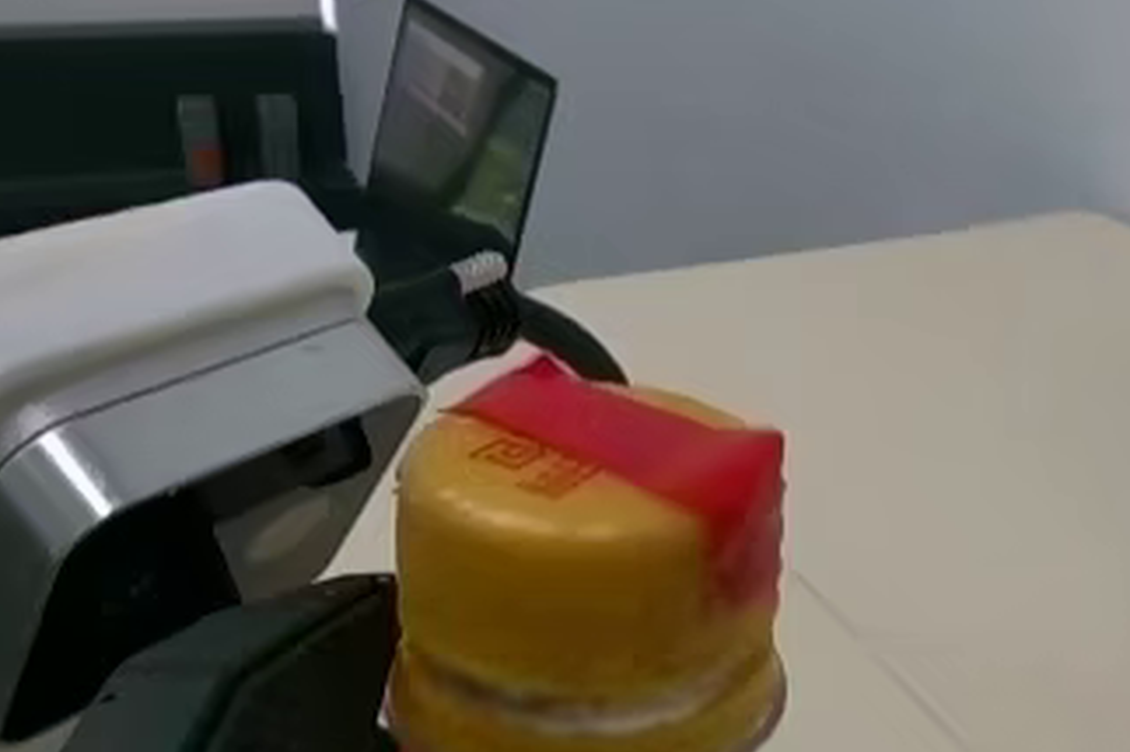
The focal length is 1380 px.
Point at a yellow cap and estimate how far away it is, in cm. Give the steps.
Location: (585, 652)
Opposite edges: (403, 598), (773, 610)
Span in pixels = sqrt((773 - 403)^2 + (610 - 598)^2) = 370 px
True span: about 2.6 cm
Distance from the camera = focal length * true span / span in pixels = 1380 * 2.6 / 370 = 9.7 cm
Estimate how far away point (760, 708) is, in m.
0.101
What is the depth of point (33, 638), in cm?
11.0
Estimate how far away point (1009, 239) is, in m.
0.779
